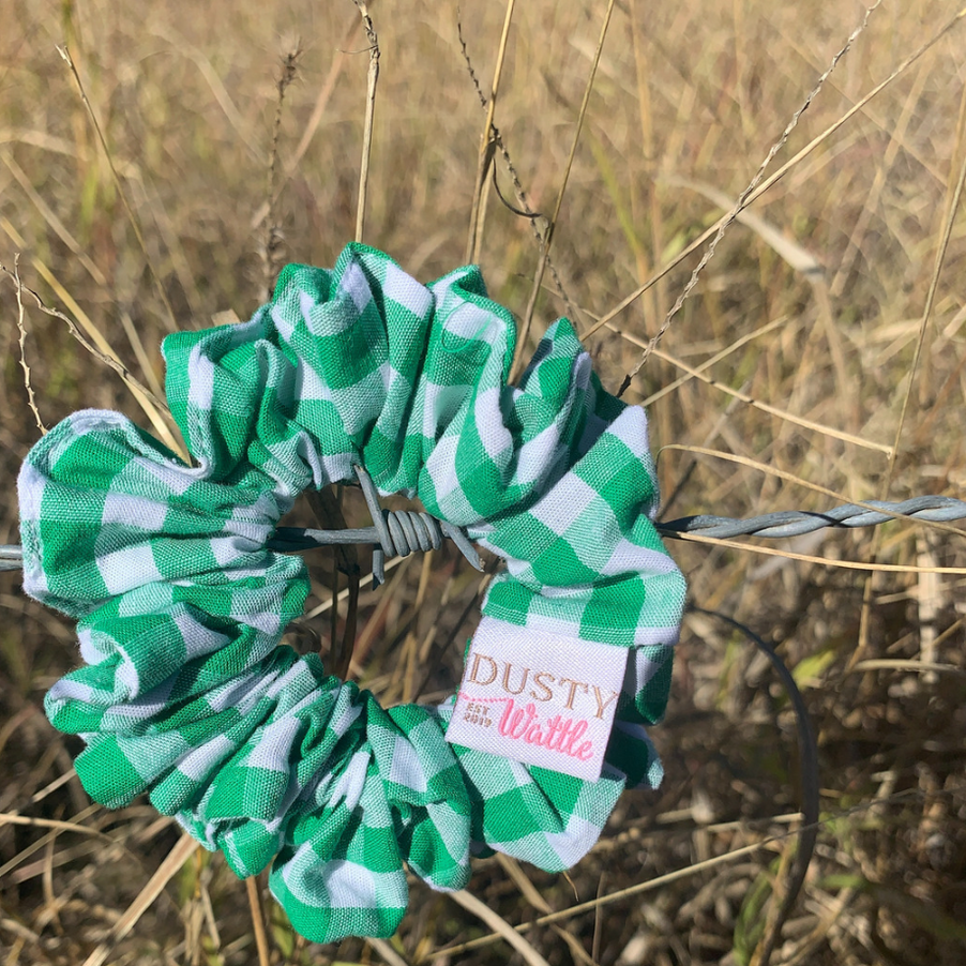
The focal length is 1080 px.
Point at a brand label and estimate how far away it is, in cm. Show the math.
Position in the image: (537, 698)
Edges: (462, 682), (614, 714)
Apparent size = √((614 - 462)² + (714 - 682)²) = 155 px
True size ≈ 2.6 cm
Depth = focal length × true size / apparent size = 1080 × 2.6 / 155 = 18.1 cm
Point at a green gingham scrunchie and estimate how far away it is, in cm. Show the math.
Position in the image: (241, 597)
Edges: (184, 824), (513, 323)
Apparent size = √((513 - 184)² + (824 - 323)²) = 599 px
True size ≈ 9.7 cm
Depth = focal length × true size / apparent size = 1080 × 9.7 / 599 = 17.5 cm
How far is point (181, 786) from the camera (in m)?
0.180
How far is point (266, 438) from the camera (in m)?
0.174
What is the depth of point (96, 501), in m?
0.169
